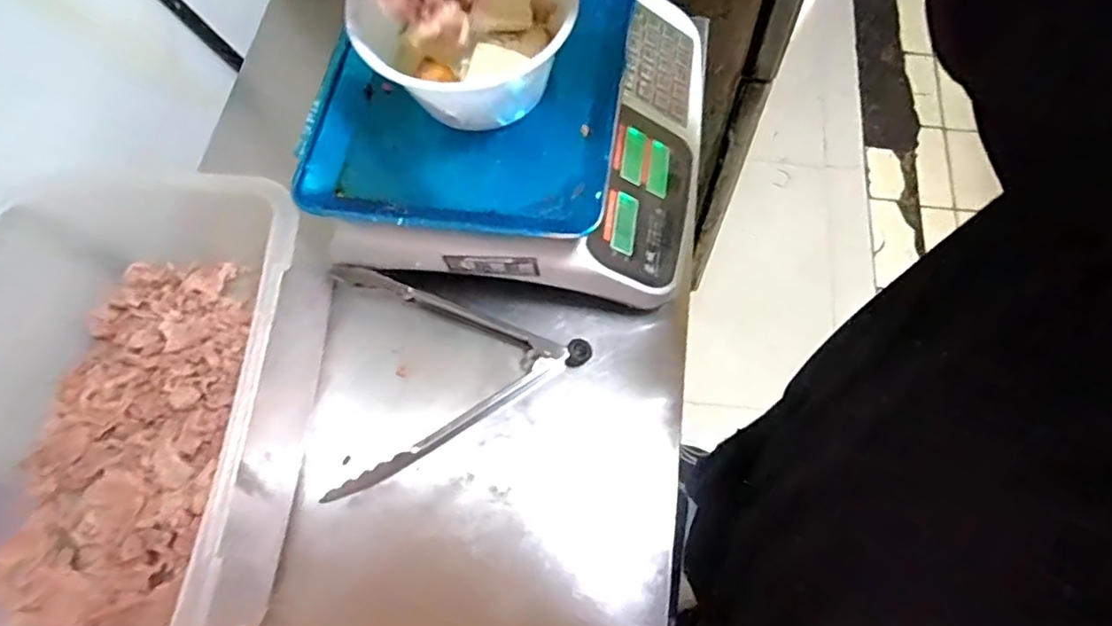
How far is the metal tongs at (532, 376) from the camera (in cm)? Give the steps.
Endpoints: (320, 500), (590, 344)
Real size: about 27.0 cm
Size in the image = sqrt((590 - 320)^2 + (500 - 344)^2) = 312 px
Focal length: about 590 px
Distance = focal length * real size / size in the image = 590 * 27.0 / 312 = 51.1 cm
